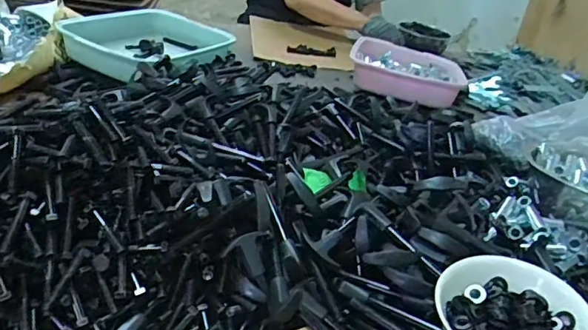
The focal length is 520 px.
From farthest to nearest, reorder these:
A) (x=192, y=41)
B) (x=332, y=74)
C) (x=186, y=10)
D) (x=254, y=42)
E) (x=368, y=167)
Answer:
(x=186, y=10), (x=254, y=42), (x=332, y=74), (x=192, y=41), (x=368, y=167)

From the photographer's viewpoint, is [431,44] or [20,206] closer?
[20,206]

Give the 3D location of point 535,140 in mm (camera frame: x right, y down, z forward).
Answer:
(426, -44, 909)

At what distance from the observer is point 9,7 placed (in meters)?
1.228

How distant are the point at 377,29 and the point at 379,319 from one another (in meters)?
1.174

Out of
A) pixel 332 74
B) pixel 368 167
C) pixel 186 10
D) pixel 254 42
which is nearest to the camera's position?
pixel 368 167

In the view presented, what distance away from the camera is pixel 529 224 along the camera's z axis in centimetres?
62.0

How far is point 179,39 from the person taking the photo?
1166 millimetres

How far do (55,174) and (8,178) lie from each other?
4.3 centimetres

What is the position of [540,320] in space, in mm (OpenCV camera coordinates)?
(226, 143, 472)

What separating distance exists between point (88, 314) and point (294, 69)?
938 mm

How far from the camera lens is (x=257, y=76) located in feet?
3.236

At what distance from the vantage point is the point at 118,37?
3.655ft

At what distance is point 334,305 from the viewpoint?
1.738 ft

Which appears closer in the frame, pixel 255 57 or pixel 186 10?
pixel 255 57

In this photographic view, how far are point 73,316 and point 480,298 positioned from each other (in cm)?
38.3

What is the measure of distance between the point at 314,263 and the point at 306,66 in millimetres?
845

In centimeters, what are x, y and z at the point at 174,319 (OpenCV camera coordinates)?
(-11.7, 15.2, 50.6)

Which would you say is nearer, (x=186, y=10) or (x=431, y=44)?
(x=431, y=44)

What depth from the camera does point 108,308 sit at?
18.85 inches

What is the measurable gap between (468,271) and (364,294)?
0.352ft

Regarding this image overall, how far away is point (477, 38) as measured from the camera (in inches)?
89.63

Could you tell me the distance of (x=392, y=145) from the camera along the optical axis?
0.831 m
